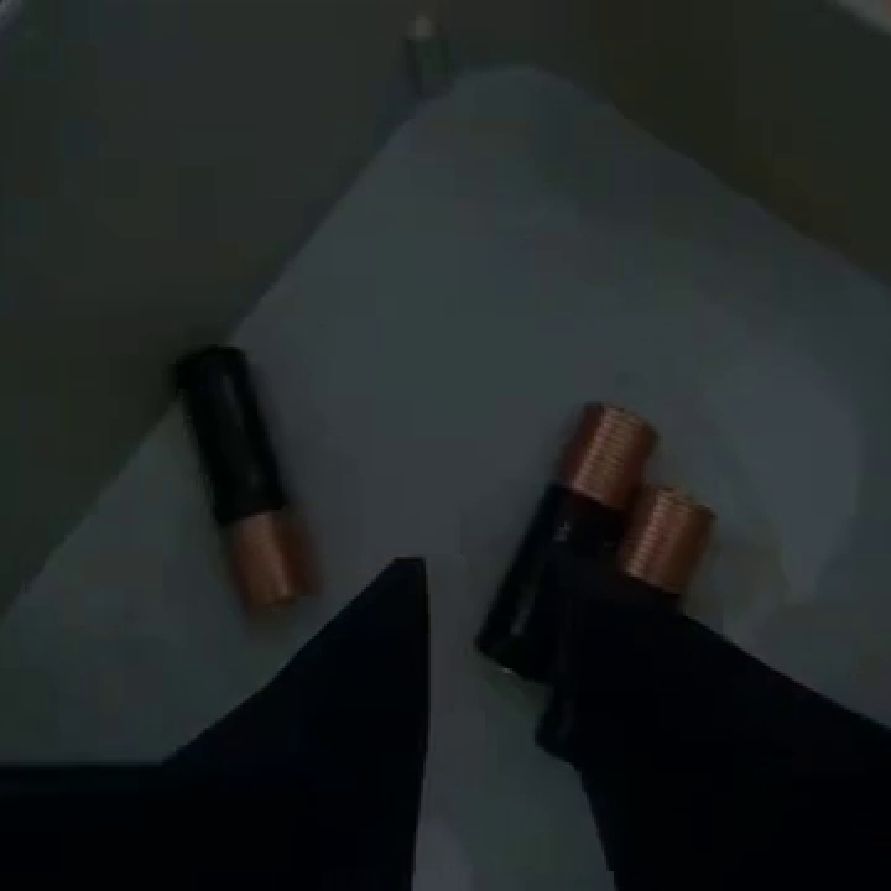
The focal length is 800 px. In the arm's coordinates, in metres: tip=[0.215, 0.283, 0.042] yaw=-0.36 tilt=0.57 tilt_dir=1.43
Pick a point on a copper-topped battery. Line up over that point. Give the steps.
Copper-topped battery: pixel (671, 520)
Where the gripper would land: (504, 599)
Offset right in the image ≈ 0.027 m
Offset up in the image ≈ 0.012 m
Image right, in the arm's axes = (cos(yaw), sin(yaw)) = (cos(-0.36), sin(-0.36)) = (0.936, -0.352)
Image up, in the arm's axes = (-sin(yaw), cos(yaw)) = (0.352, 0.936)
Move = offset right × image right + offset up × image up = 0.027 × (0.936, -0.352) + 0.012 × (0.352, 0.936) = (0.029, 0.002) m
New position = tip + move = (0.215, 0.283) + (0.029, 0.002) = (0.244, 0.285) m
Distance to move = √(0.029² + 0.002²) = 0.029 m
Lined up to begin with (within 0.02 m)? 0.029 ≥ 0.02, so no
